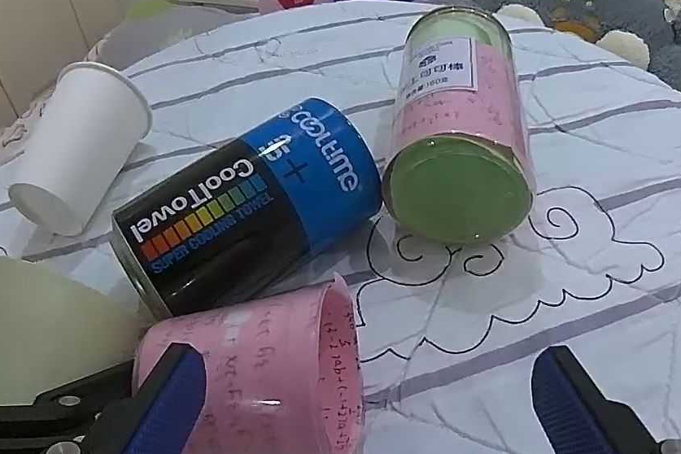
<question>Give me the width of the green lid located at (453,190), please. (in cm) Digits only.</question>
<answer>6</answer>
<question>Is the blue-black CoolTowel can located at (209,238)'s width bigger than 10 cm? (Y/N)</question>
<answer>N</answer>
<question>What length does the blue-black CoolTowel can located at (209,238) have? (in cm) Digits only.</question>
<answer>11</answer>
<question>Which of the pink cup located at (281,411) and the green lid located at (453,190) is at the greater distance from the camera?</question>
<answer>green lid</answer>
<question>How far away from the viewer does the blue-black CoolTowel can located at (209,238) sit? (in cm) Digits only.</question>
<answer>18</answer>
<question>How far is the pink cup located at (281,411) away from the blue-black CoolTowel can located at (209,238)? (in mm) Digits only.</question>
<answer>76</answer>
